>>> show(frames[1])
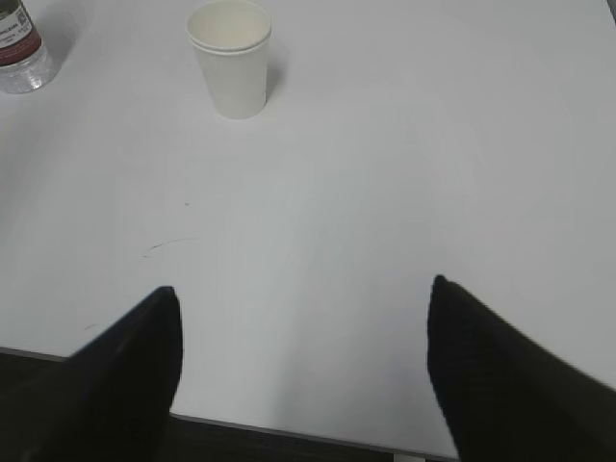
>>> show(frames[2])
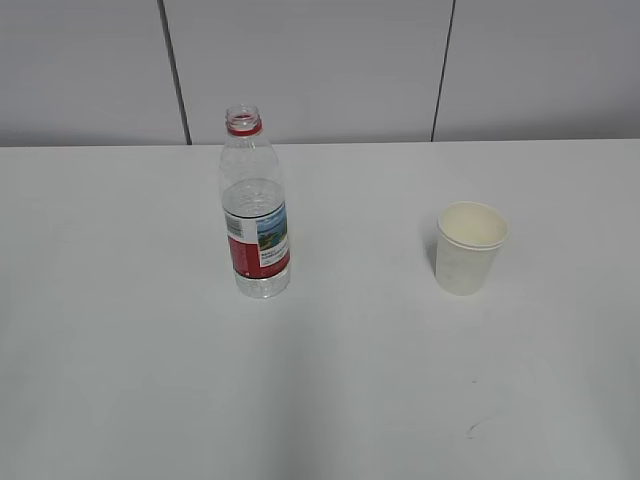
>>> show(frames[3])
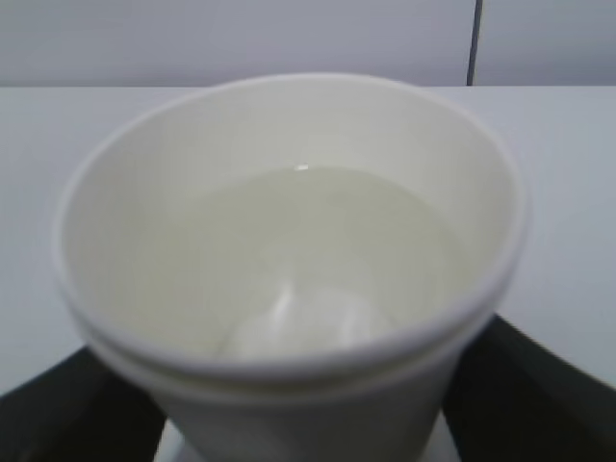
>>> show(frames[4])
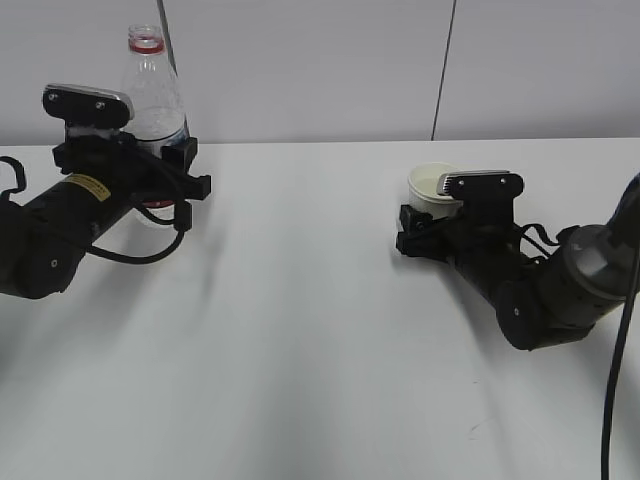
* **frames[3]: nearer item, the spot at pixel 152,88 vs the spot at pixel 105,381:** spot at pixel 105,381
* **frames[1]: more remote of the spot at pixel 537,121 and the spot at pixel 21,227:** spot at pixel 537,121
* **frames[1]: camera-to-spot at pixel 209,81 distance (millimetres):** 434
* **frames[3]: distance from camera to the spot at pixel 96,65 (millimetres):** 352
